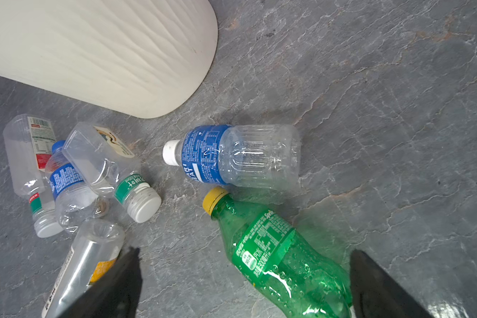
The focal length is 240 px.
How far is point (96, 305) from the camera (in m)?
0.07
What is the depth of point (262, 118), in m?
0.31
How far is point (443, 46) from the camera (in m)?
0.25
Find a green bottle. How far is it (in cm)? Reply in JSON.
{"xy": [295, 275], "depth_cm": 20.2}
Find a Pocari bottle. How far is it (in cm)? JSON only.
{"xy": [244, 155], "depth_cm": 23.7}
